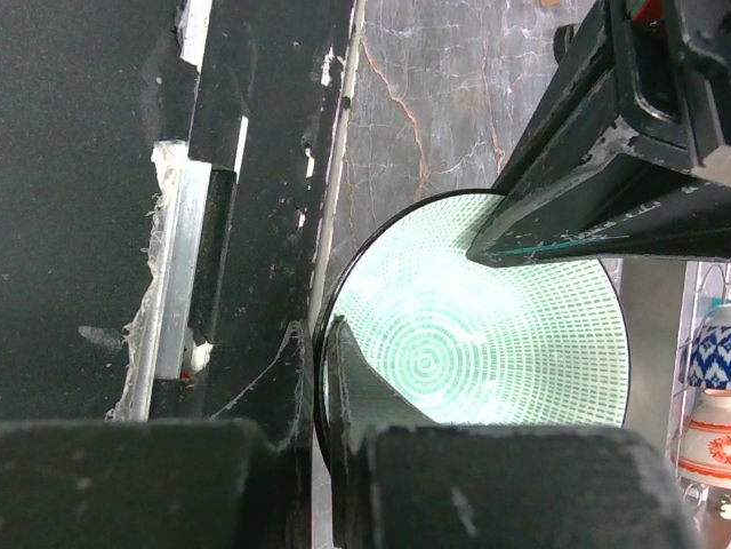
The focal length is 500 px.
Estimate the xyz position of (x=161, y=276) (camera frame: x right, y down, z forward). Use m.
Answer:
(-0.061, 0.001, 0.144)

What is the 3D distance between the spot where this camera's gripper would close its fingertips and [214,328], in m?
0.04

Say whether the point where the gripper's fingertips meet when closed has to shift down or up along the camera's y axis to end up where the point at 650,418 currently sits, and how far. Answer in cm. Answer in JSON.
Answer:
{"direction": "down", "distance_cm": 5.9}

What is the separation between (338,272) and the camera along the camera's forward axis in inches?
7.85

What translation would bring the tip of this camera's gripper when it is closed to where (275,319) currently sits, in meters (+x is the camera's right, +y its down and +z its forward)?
(-0.020, -0.001, 0.030)

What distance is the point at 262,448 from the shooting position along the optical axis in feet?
0.13

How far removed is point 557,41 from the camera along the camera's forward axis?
0.30 metres

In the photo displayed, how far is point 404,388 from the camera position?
171mm

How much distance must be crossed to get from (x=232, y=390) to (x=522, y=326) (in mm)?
105

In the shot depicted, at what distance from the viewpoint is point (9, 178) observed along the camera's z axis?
114 mm

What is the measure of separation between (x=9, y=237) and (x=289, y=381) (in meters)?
0.08

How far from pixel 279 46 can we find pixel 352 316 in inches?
3.76

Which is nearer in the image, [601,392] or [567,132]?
[567,132]

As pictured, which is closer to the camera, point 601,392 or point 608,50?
point 608,50

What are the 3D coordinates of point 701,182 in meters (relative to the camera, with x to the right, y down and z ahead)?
(0.079, -0.022, 0.122)

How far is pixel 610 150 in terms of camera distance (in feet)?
0.35

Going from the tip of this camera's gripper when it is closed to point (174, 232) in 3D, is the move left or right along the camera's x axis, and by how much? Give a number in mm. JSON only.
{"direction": "left", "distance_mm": 45}

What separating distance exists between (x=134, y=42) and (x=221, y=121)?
3.3 centimetres

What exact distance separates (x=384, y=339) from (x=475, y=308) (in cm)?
3.7

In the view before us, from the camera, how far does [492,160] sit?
0.27m

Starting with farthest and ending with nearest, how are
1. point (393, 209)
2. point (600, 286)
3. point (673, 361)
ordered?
point (673, 361) > point (393, 209) > point (600, 286)

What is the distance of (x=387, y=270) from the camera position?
15.6 cm

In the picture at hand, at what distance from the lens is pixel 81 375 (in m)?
0.13

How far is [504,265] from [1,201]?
0.487 feet

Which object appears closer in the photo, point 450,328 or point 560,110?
point 560,110

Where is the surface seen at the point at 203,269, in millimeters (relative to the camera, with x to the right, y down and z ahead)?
(-52, -2, 156)

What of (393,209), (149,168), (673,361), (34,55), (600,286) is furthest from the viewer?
(673,361)
